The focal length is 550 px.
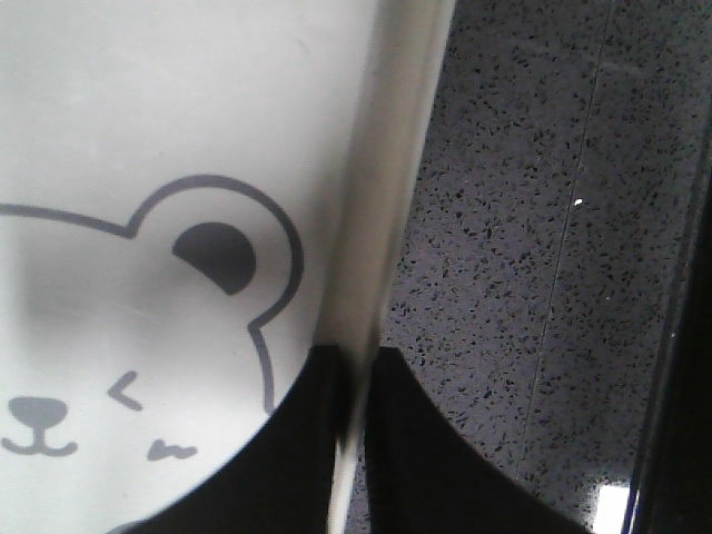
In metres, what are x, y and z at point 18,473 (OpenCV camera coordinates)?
(-0.079, 0.053, 0.130)

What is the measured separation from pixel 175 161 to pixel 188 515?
0.08 m

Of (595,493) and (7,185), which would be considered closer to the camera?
(7,185)

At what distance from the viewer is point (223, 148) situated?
11.7 centimetres

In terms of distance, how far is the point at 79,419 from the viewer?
5.00 inches

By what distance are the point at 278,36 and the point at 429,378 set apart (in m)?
0.17

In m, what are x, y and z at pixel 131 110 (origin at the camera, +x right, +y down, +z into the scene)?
(-0.047, -0.028, 0.115)

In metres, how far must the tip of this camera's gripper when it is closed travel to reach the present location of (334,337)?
0.01

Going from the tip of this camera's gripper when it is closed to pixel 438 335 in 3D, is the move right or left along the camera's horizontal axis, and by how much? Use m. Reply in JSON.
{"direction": "right", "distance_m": 0.035}

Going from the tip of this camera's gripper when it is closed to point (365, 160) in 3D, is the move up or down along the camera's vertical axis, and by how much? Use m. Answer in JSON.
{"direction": "up", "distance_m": 0.050}

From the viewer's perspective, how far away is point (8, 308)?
119 millimetres

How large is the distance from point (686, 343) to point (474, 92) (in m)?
0.14

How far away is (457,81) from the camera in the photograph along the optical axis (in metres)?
0.23

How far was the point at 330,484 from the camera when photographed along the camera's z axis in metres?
0.07

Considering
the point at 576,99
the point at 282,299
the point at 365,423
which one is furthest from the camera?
the point at 576,99

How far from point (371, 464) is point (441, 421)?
0.02 m

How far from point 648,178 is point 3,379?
245 millimetres

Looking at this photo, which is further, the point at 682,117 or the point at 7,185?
the point at 682,117

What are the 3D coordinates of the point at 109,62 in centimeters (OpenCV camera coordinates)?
(-5.2, -3.8, 11.6)

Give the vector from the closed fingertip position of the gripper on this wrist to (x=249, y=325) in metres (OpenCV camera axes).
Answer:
(-0.025, -0.012, 0.005)

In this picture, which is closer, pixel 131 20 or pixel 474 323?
pixel 131 20

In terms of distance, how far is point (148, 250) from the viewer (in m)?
0.12

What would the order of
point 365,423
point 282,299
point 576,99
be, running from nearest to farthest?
point 365,423 < point 282,299 < point 576,99

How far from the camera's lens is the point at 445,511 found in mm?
62

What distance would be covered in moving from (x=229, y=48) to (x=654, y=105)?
202mm

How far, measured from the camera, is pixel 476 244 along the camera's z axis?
238mm

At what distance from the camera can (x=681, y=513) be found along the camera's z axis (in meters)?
0.25
